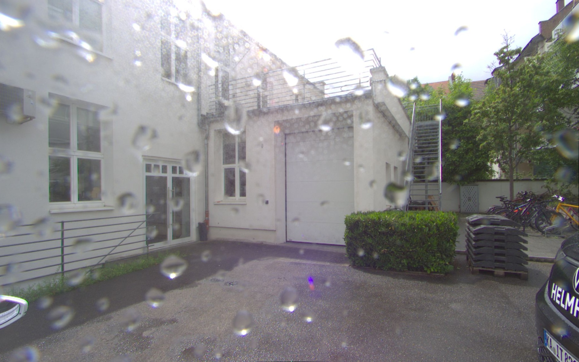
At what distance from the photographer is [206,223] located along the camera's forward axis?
10026 millimetres

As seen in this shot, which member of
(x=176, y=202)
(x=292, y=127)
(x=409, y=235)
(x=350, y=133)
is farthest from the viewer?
(x=176, y=202)

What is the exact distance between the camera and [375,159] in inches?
308

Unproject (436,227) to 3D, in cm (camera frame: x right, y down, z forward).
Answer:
(261, 70, 526)

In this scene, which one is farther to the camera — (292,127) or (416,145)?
(416,145)

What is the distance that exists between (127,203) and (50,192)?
1761 millimetres

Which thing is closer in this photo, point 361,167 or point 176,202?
point 361,167

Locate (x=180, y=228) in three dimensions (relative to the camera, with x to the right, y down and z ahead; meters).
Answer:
(-3.97, 1.45, 10.73)

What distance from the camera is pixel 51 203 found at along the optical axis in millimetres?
6423

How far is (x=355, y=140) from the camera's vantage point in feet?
25.8

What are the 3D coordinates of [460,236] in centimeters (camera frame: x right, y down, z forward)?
(317, 89, 551)

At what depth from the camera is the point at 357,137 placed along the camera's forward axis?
25.7ft

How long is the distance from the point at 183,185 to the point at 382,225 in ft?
23.4

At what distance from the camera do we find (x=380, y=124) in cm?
846

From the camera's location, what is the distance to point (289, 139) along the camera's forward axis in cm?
961

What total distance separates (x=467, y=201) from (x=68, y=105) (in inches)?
689

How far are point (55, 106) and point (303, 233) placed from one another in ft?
23.4

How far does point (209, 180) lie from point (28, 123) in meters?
5.00

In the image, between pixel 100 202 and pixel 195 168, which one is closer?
pixel 100 202

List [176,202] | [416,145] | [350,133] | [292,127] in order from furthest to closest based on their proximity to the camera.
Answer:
[416,145]
[176,202]
[292,127]
[350,133]

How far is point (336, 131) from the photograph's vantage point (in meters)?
8.85

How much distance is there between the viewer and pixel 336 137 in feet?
29.0

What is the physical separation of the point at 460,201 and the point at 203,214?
555 inches
